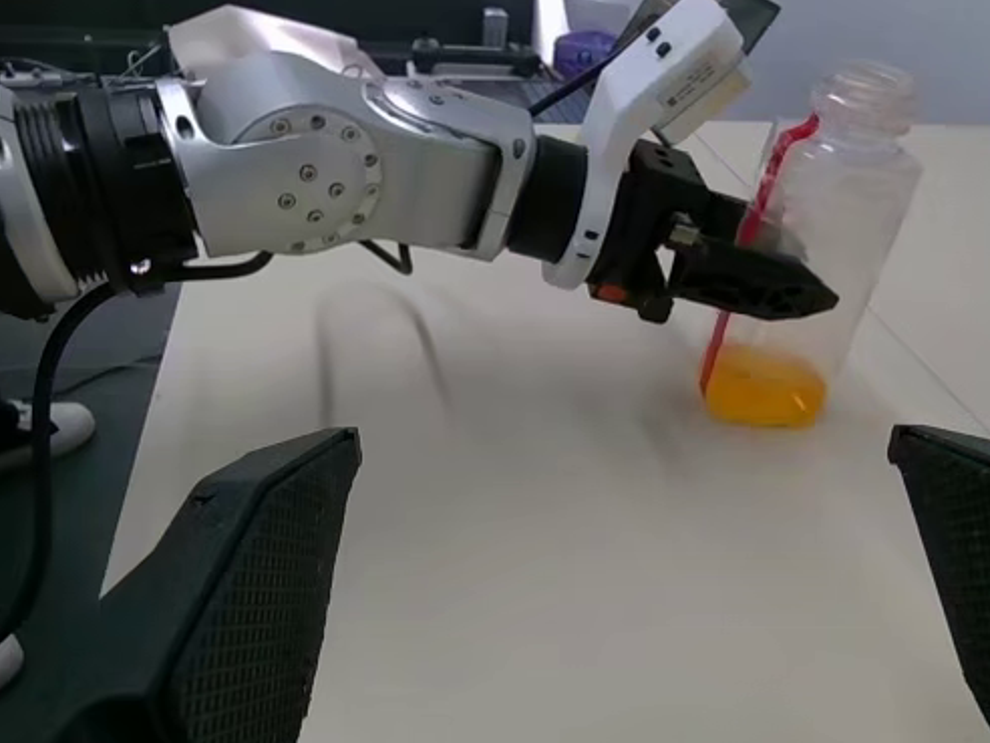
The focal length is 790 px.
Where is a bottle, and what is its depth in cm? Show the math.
Location: (842, 196)
Opposite edges: (739, 422), (888, 67)
Apparent size = sqrt((888 - 739)^2 + (422 - 67)^2) = 385 px
Physical size: about 15.9 cm
Distance from the camera = focal length * physical size / apparent size = 790 * 15.9 / 385 = 32.6 cm
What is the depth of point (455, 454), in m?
0.326
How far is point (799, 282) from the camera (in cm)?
33.1
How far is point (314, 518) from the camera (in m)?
0.086
